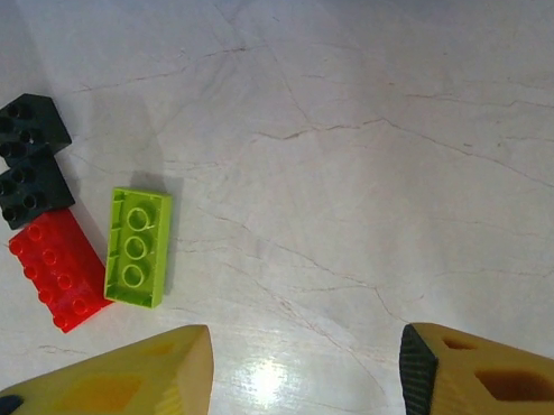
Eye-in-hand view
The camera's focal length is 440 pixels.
How far are the green brick at x=138, y=246 and the red brick at x=56, y=268 from each other?
4.7 centimetres.
The green brick at x=138, y=246 — real length?
6.3 centimetres.
How long do you think the red brick at x=56, y=268 is?
6.2 centimetres.
